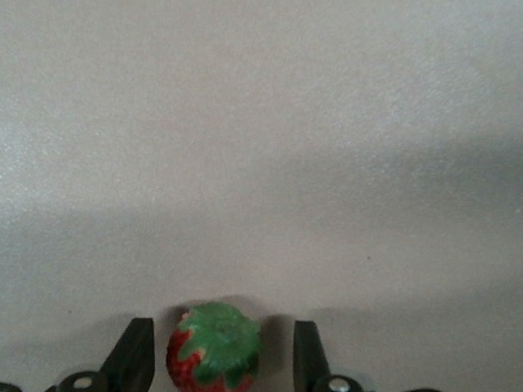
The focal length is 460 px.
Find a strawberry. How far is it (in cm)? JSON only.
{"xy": [213, 353], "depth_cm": 13.7}
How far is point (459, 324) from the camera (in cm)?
16.3
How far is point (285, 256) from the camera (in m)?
0.163
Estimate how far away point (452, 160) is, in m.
0.162
